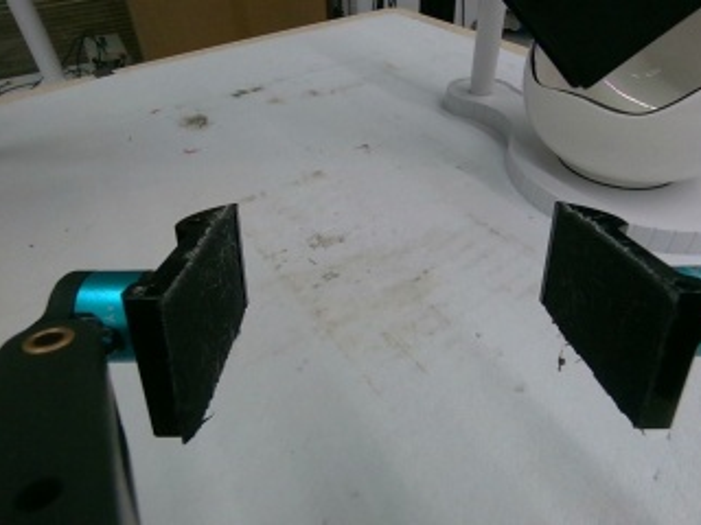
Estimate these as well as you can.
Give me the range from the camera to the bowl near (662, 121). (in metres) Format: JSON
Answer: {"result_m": 0.228}
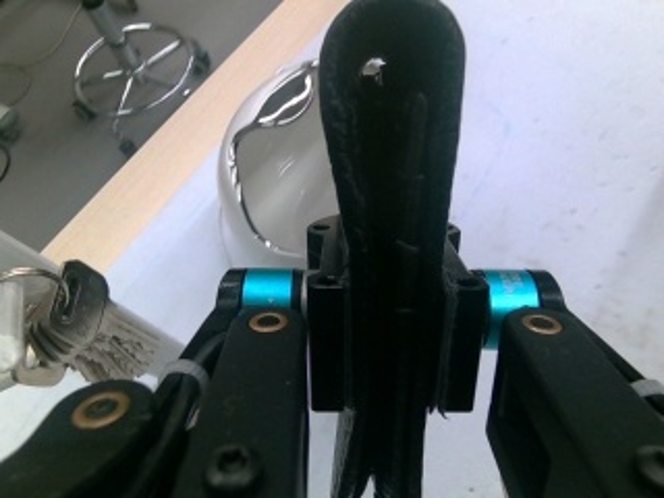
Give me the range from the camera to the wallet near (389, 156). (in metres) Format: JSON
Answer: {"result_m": 0.080}
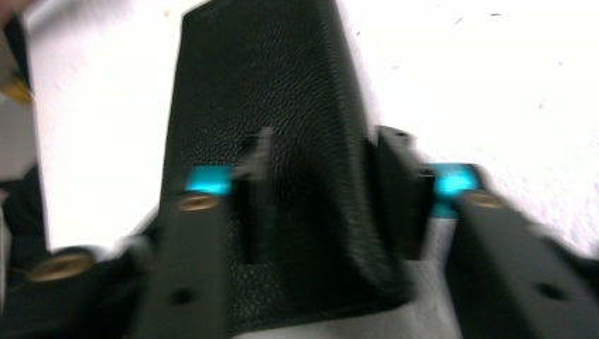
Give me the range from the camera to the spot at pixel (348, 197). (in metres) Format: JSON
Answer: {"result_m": 0.092}
